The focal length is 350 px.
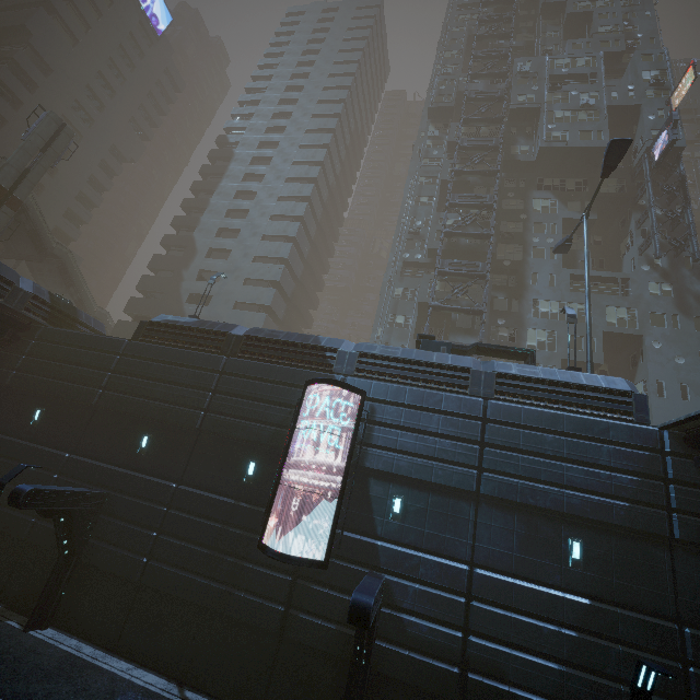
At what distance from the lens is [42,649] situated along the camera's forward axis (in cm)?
1209

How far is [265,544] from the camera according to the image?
12633 millimetres

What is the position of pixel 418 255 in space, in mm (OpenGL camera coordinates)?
(6824, 9444, -34938)

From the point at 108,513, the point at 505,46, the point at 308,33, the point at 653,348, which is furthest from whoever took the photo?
the point at 308,33

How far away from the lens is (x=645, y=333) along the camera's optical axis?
2809cm

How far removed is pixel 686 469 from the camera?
11977 mm

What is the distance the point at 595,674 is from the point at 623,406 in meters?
8.70

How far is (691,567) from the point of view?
1108 cm

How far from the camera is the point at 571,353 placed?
93.2 ft

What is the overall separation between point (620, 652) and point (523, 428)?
6.88 m

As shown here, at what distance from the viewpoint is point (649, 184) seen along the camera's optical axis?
31.1 metres

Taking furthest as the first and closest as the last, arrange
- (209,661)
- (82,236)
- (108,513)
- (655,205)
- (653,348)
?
(82,236), (655,205), (653,348), (108,513), (209,661)

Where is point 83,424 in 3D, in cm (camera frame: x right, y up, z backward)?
(-1298, -365, -1706)

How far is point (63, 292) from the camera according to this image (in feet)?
115

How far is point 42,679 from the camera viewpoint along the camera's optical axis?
10688mm

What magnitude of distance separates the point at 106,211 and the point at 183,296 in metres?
48.8

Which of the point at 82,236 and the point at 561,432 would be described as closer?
the point at 561,432

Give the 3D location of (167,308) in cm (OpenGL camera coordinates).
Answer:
(-1963, 442, -3772)

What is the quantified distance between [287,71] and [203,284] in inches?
1521

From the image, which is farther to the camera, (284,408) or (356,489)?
(284,408)

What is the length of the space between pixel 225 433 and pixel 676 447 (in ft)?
56.4

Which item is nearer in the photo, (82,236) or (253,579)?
(253,579)

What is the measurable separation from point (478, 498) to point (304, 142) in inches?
1849
